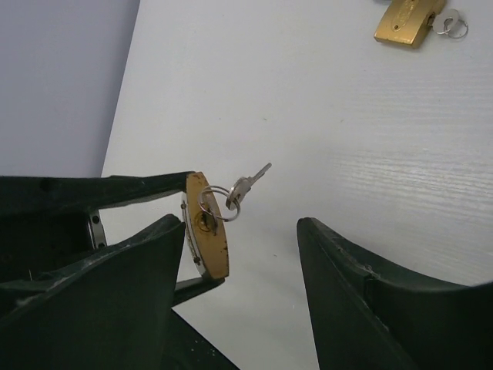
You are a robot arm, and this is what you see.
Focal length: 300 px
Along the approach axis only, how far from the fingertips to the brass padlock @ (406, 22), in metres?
Around 0.197 m.
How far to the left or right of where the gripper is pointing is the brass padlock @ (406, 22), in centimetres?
14.5 cm to the right.
